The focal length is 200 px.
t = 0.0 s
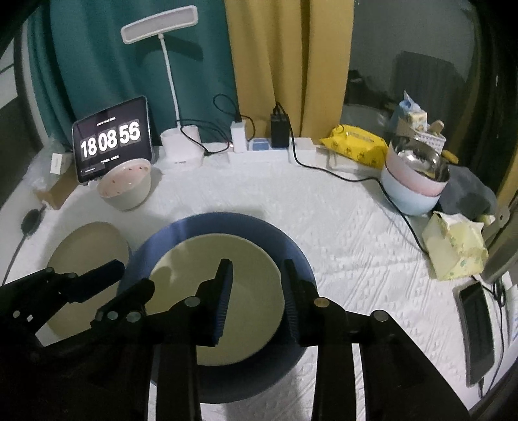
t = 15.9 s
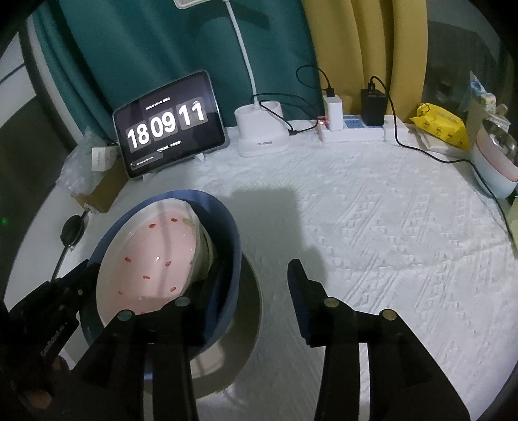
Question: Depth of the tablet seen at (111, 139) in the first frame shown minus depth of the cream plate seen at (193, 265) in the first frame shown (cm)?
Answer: 19.9

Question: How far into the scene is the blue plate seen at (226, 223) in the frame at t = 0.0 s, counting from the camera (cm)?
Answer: 19.1

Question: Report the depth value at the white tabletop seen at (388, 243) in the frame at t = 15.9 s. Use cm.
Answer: 19.5

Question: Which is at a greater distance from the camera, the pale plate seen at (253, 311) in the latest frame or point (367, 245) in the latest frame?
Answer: point (367, 245) in the latest frame

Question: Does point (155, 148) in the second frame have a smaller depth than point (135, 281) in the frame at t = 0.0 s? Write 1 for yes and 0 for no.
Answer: 0

